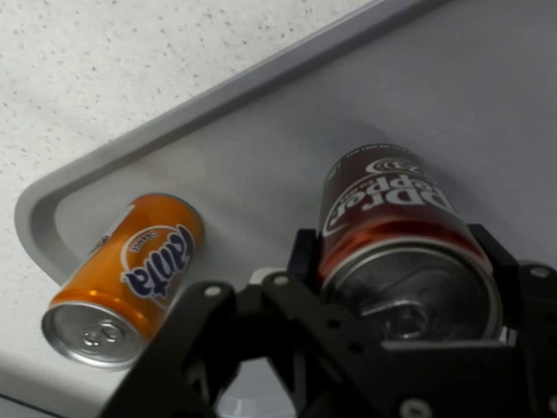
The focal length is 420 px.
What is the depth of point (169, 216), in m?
0.278
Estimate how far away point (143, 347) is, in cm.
22.6
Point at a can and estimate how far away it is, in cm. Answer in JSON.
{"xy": [101, 321], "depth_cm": 21.7}
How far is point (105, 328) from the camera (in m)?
0.219
